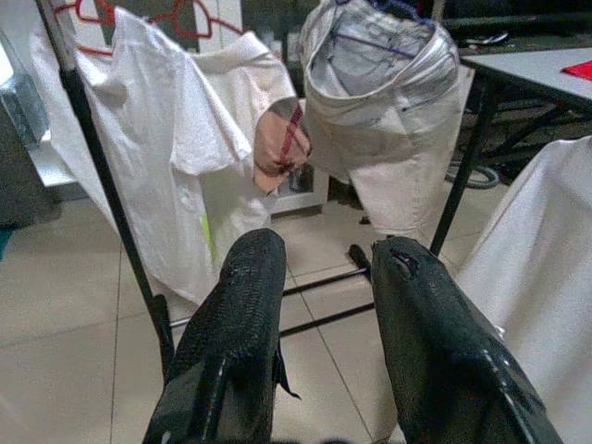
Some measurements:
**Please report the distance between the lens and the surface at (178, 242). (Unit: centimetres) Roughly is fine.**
~73 cm

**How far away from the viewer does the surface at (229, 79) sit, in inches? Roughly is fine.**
~24 in

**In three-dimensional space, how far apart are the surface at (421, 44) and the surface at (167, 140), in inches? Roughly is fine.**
~20 in

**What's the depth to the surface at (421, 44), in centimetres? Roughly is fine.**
~71 cm

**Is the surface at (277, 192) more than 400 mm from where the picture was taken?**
Yes

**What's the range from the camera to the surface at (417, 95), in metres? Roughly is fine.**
~0.72 m

